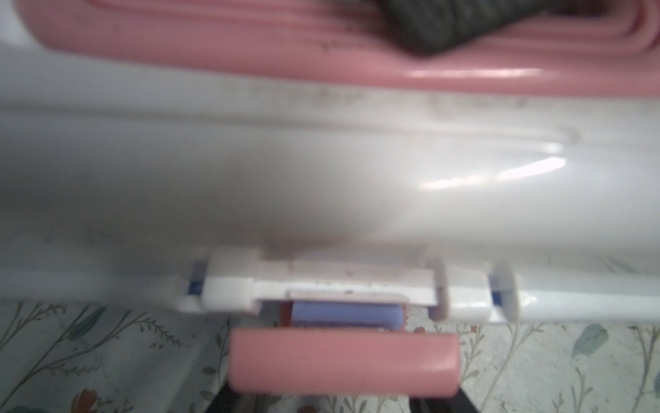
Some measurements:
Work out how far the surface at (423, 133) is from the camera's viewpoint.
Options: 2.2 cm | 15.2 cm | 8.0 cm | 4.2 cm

4.2 cm

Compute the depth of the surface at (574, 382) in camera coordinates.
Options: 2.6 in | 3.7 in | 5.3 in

5.3 in

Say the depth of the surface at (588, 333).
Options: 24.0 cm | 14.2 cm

14.2 cm

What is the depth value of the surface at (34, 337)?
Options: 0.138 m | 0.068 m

0.138 m

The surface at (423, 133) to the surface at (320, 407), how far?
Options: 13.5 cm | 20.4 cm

13.5 cm

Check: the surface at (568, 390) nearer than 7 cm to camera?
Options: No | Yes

No

